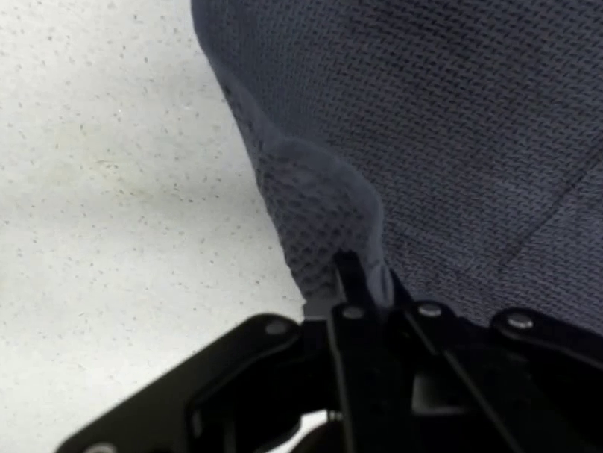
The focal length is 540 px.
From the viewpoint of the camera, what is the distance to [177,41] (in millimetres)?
277

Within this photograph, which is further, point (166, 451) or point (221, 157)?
point (221, 157)

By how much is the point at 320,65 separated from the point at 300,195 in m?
0.115

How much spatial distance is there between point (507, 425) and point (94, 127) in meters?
0.284

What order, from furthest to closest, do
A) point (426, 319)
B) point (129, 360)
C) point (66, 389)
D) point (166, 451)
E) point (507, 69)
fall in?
point (66, 389)
point (129, 360)
point (507, 69)
point (426, 319)
point (166, 451)

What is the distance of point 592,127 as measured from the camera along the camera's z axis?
0.274 meters

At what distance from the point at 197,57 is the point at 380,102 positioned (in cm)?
9.8

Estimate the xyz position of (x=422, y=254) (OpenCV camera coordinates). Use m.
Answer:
(0.071, 0.016, 0.324)

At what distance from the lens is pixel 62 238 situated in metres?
0.354

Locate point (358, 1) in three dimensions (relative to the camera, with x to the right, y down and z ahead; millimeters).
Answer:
(26, -105, 258)

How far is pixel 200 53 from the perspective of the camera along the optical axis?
279mm

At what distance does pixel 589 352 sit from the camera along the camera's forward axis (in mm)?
115

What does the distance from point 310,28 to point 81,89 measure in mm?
133

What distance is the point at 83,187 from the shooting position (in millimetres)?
331

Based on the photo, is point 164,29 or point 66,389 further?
point 66,389

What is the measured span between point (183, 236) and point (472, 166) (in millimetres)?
175

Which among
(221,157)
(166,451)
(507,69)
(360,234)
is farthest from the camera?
(221,157)

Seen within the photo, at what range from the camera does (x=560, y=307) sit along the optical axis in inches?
13.10

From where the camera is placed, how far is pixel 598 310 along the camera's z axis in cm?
32.7

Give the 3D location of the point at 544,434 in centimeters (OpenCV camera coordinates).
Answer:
(3.6, 3.1, 8.3)

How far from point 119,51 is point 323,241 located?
17.4cm

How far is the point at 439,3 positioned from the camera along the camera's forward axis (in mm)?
254

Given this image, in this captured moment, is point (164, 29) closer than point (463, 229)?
Yes
